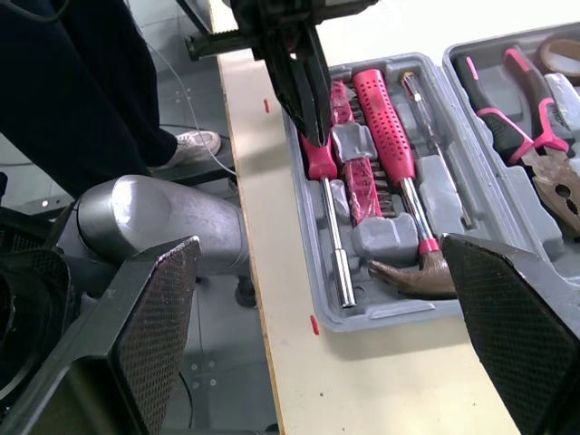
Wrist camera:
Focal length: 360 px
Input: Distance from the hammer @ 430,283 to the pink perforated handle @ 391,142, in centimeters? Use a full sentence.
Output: The actual distance between the pink perforated handle @ 391,142 and the hammer @ 430,283 is close to 9.6 centimeters.
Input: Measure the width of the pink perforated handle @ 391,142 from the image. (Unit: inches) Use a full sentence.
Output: The real width of the pink perforated handle @ 391,142 is roughly 0.8 inches.
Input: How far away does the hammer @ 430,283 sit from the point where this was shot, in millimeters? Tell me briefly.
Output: The hammer @ 430,283 lies at roughly 193 millimeters from the camera.
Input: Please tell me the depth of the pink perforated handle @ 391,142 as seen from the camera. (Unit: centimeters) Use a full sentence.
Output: Relative to the camera, the pink perforated handle @ 391,142 sits at a depth of 23.7 centimeters.
